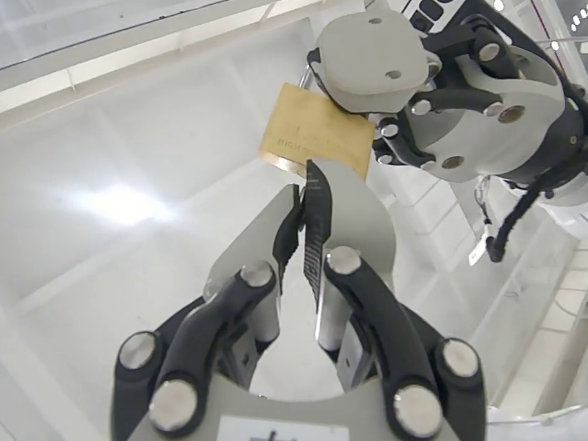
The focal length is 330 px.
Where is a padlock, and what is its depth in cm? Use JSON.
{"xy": [308, 127], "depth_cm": 14.5}
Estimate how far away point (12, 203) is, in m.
1.96
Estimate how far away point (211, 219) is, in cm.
250.2
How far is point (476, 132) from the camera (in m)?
0.18
